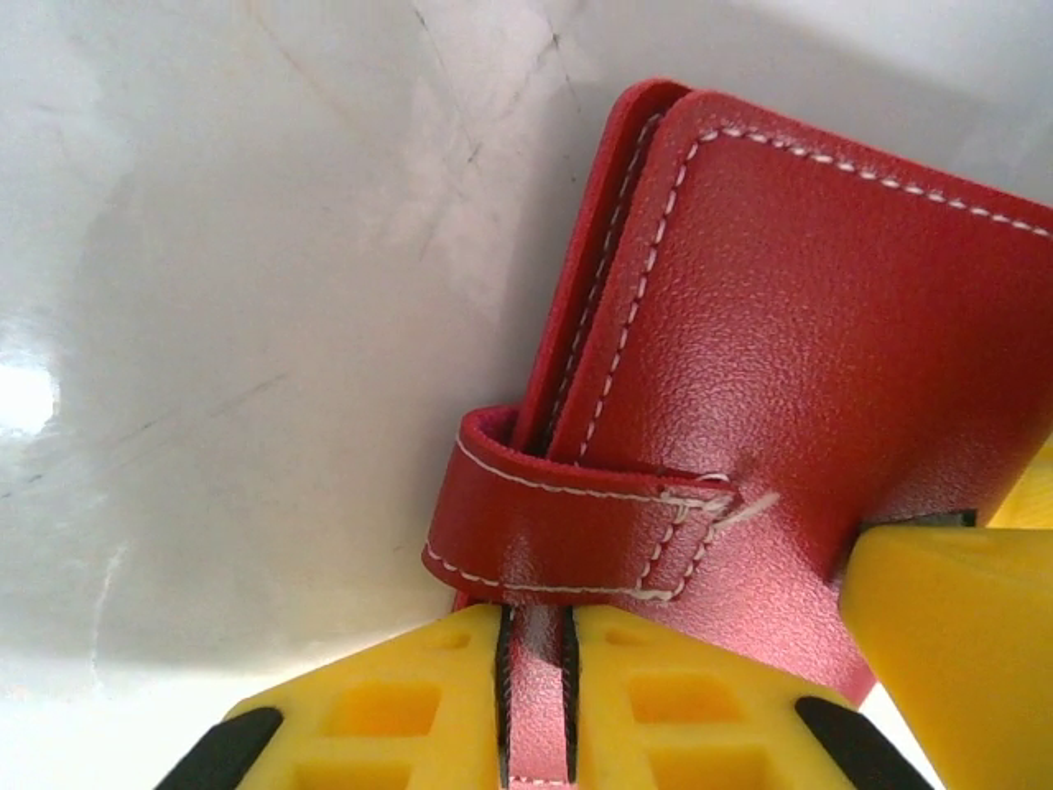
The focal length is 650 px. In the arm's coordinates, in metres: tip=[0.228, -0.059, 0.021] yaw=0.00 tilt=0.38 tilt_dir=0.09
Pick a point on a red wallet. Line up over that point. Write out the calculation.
Red wallet: at (790, 379)
Going straight down, the gripper lands at: (538, 634)
Offset right in the picture ≈ 0.029 m
Offset up in the picture ≈ 0.039 m
Picture right, in the arm's axes = (cos(yaw), sin(yaw)) = (cos(0.00), sin(0.00)) = (1.000, 0.000)
Picture up, in the arm's axes = (-sin(yaw), cos(yaw)) = (0.000, 1.000)
Move = offset right * picture right + offset up * picture up = 0.029 * (1.000, 0.000) + 0.039 * (0.000, 1.000) = (0.029, 0.039) m
New position = tip + move = (0.228, -0.059) + (0.029, 0.039) = (0.257, -0.020) m
Length of the move = sqrt(0.029^2 + 0.039^2) = 0.049 m
Lined up already (within 0.02 m)? 0.049 >= 0.02, so no
